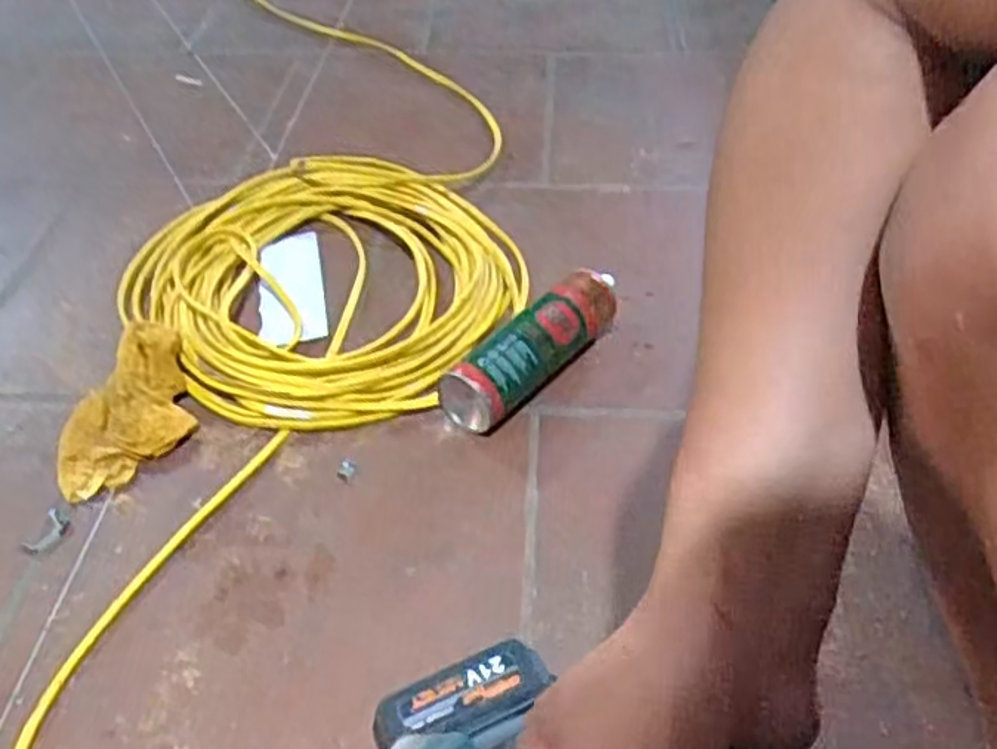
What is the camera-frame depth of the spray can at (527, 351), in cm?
85.9
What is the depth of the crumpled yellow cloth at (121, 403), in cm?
83.8
